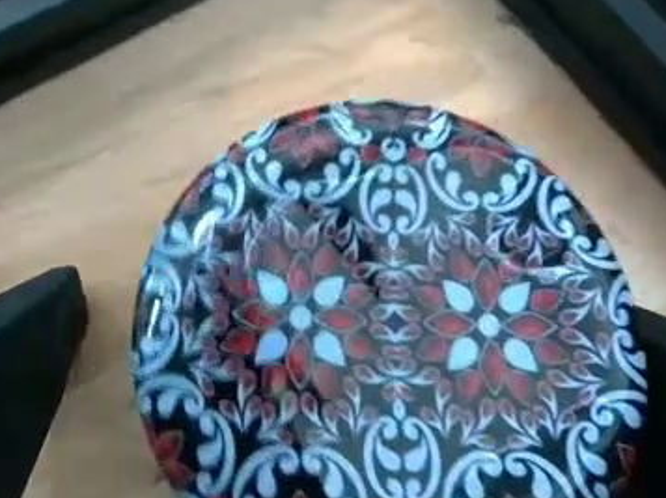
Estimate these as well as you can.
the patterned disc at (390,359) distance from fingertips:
39mm.
